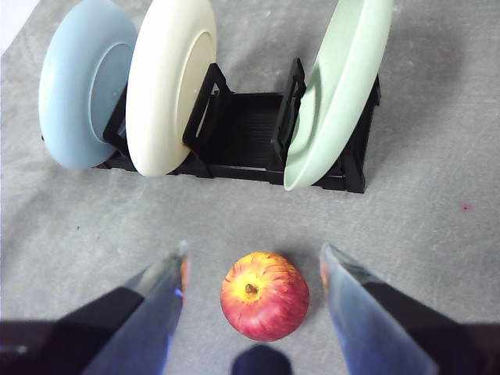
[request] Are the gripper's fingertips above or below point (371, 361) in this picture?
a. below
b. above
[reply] b. above
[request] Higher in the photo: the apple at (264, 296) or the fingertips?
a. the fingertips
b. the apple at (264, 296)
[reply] a. the fingertips
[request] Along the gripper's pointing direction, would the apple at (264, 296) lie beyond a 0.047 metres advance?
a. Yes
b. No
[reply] a. Yes
